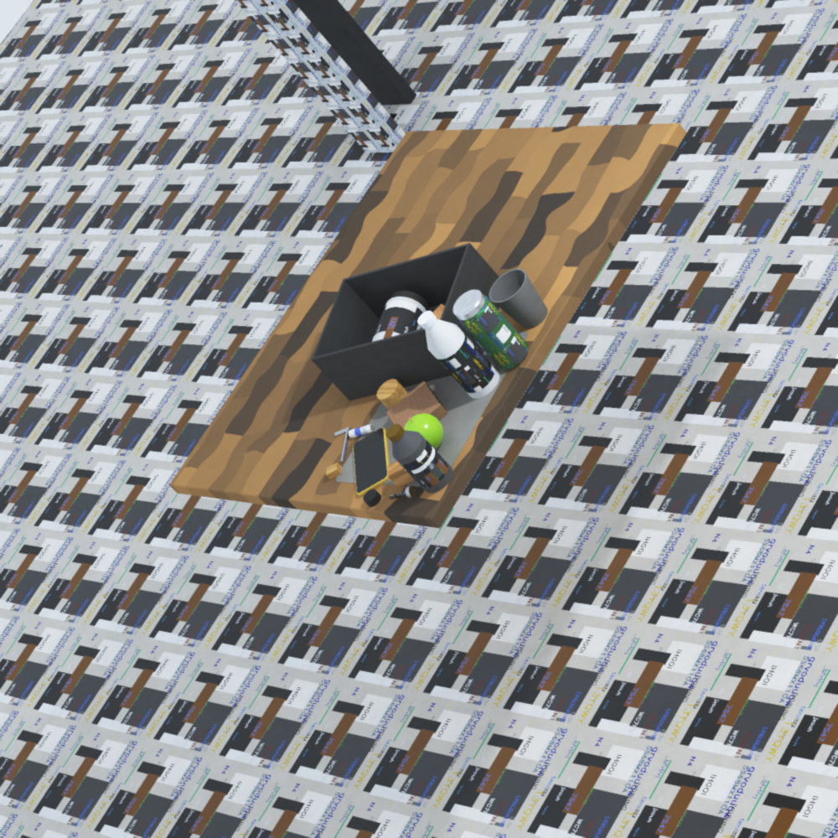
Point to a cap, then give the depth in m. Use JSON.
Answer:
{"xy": [372, 498], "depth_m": 4.873}

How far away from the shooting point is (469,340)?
4.863m

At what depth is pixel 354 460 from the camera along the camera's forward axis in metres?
4.992

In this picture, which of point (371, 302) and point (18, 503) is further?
point (18, 503)

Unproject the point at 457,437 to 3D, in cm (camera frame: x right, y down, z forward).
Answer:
(6.8, 3.1, 486.4)

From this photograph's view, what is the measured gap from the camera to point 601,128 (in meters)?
5.236

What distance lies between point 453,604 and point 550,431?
477 mm

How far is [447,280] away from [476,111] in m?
2.323

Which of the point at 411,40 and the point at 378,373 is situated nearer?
the point at 378,373

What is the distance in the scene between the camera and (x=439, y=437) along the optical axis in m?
4.854

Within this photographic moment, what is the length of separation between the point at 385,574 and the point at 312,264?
4.373ft

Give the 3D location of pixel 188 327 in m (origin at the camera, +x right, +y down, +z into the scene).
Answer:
(-0.619, -0.247, 7.530)

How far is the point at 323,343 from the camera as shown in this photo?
510.8 cm

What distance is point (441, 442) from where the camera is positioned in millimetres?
4871

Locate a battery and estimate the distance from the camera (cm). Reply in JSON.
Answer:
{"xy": [361, 431], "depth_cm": 503.4}

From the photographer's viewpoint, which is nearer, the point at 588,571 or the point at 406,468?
the point at 406,468

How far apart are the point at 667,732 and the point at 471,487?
106.9cm

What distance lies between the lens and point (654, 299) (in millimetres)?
6341

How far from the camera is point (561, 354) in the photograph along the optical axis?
6420 millimetres
